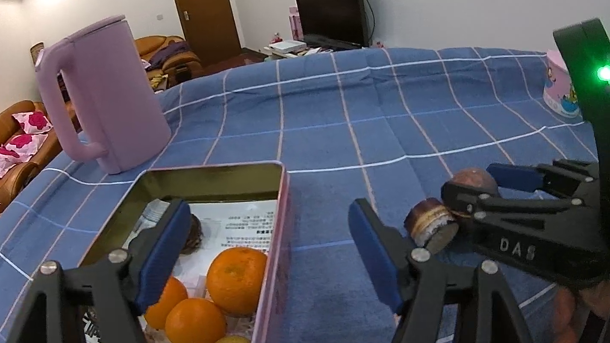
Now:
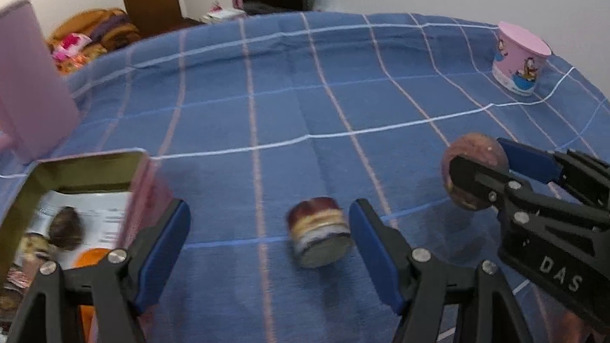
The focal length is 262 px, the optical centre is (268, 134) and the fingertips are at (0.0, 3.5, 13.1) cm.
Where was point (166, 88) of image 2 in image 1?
[264, 112]
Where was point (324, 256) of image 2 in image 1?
[438, 243]
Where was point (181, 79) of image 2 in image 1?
[280, 105]
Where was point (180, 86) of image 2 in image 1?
[280, 112]
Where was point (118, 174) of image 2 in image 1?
[234, 186]
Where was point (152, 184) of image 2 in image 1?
[289, 193]
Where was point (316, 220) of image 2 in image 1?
[435, 213]
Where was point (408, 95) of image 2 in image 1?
[478, 122]
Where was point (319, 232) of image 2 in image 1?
[440, 220]
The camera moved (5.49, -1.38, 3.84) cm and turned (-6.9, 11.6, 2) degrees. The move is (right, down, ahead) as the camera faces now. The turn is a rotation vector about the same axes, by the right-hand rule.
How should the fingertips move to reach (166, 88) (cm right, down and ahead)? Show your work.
In image 1: (264, 112)
Lens distortion: too large to triangulate
Depth by eye ≈ 32.9 cm
Right of the camera ≈ -13.7 cm
Down from the camera ≈ -6.2 cm
Offset = (right, down, depth) - fingertips = (-13.7, -6.2, 32.9) - (0.0, 3.5, 13.1) = (-13.7, -9.7, 19.8) cm
Between the fingers? no
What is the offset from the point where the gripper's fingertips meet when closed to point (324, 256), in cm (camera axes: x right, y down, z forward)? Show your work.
In image 1: (438, 243)
Lens distortion: too large to triangulate
Depth by eye ≈ 13.3 cm
Right of the camera ≈ 3.1 cm
Down from the camera ≈ 6.8 cm
Offset = (right, down, depth) - fingertips = (3.1, 6.8, 13.3) - (0.0, 3.5, 13.1) = (3.1, 3.3, 0.2) cm
Between the fingers? no
